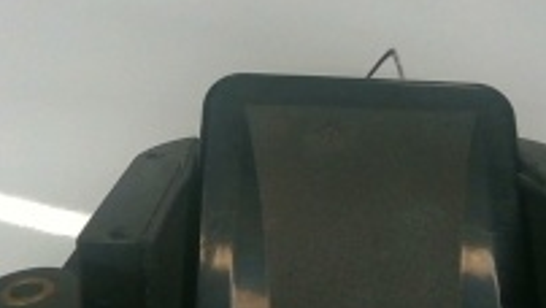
Taking depth into account, what's the distance between the spot at (144, 282) and the spot at (425, 41)? Answer in cm. Answer: Roughly 9 cm
Taking depth into account, what's the distance between the spot at (233, 104) and the spot at (458, 249)? Answer in cm. Answer: Roughly 4 cm
Taking depth into account, what's the distance between the spot at (206, 171) and the spot at (409, 306)? Answer in cm. Answer: Roughly 4 cm
Depth to the spot at (458, 249), please. Answer in cm. Answer: Roughly 8 cm
how much further is the spot at (504, 6) than the spot at (144, 282) from the cam
Answer in cm. Answer: Roughly 7 cm
Has the spot at (409, 306) got more than 10 cm of space between it and the camera? Yes or no? Answer: No
